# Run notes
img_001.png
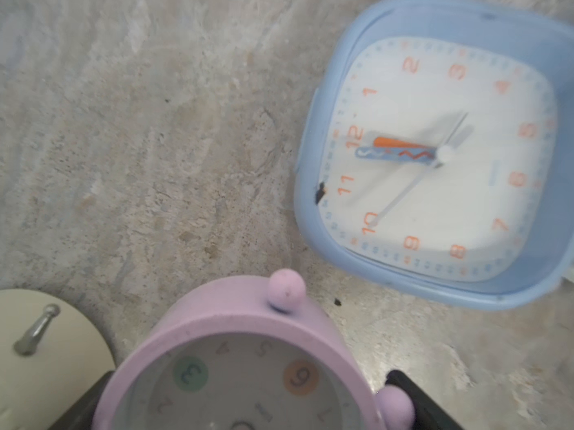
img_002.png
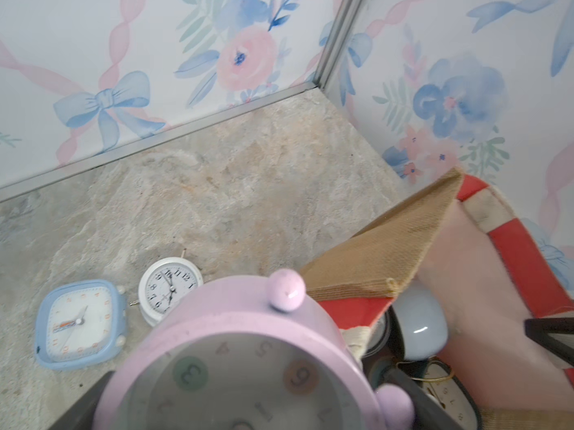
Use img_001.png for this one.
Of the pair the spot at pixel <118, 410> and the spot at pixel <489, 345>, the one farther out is the spot at pixel <489, 345>.
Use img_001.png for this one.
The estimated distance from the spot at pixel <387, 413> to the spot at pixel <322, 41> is 14 cm.
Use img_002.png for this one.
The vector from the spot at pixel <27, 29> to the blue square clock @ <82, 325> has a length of 33 cm.
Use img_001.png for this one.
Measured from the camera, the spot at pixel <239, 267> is 13 cm away.
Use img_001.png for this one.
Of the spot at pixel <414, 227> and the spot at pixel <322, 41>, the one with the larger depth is the spot at pixel <322, 41>.
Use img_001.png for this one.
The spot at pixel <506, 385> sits 15 cm from the camera.
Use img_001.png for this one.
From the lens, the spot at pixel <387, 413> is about 8 cm away.
